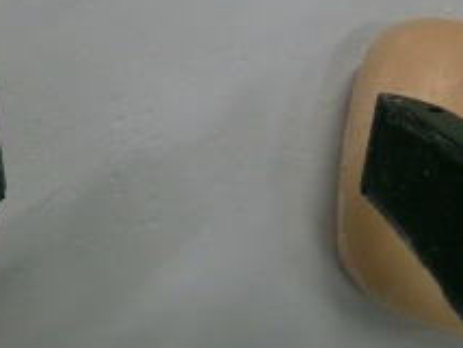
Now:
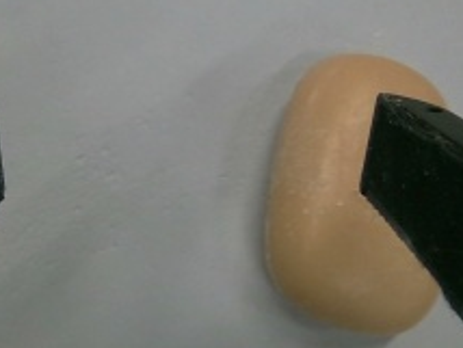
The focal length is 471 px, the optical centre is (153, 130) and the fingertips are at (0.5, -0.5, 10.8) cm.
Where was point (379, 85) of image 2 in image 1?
[461, 53]
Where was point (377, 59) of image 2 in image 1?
[455, 28]
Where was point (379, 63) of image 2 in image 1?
[459, 31]
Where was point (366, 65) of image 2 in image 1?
[445, 32]
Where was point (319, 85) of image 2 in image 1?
[392, 52]
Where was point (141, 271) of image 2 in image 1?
[189, 251]
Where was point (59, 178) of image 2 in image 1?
[94, 140]
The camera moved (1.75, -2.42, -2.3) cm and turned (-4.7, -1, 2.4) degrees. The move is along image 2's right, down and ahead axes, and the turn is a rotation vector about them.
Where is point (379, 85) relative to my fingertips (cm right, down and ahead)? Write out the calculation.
Same point in image 1: (461, 53)
Lens distortion: small
With the camera's turn undone = (461, 53) rotated by (4.7, 1, -2.4) degrees = (474, -2)
Parallax in x = 474 - 379 = 95 px
Pixels from centre = 474 - 153 = 321 px
Depth = (focal length × move right - pixels from centre × move ahead) / parallax = (471 × 1.75 - 321 × (-2.3)) / 95 = (824.25 - (-738.3)) / 95 = 1562.55 / 95 = 16.4 cm
Right of the camera = (x - centre x) × depth / focal length = (379 - 153) × 16.4 / 471 = 7.9 cm
Down from the camera = (y - centre y) × depth / focal length = (85 - 130) × 16.4 / 471 = -1.6 cm
From the fingertips = (right, down, depth) - fingertips = (7.9, -1.6, 16.4) - (0.5, -0.5, 10.8) = (7.4, -1.1, 5.6) cm
Between the fingers? no
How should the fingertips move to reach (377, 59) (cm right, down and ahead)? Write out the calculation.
Same point in image 1: (455, 28)
Lens distortion: small
With the camera's turn undone = (455, 28) rotated by (4.7, 1, -2.4) degrees = (468, -28)
Parallax in x = 468 - 377 = 91 px
Pixels from centre = 468 - 153 = 315 px
Depth = (focal length × move right - pixels from centre × move ahead) / parallax = (471 × 1.75 - 315 × (-2.3)) / 91 = (824.25 - (-724.5)) / 91 = 1548.75 / 91 = 17.0 cm
Right of the camera = (x - centre x) × depth / focal length = (377 - 153) × 17.0 / 471 = 8.1 cm
Down from the camera = (y - centre y) × depth / focal length = (59 - 130) × 17.0 / 471 = -2.6 cm
From the fingertips = (right, down, depth) - fingertips = (8.1, -2.6, 17.0) - (0.5, -0.5, 10.8) = (7.6, -2.1, 6.2) cm
Between the fingers? no
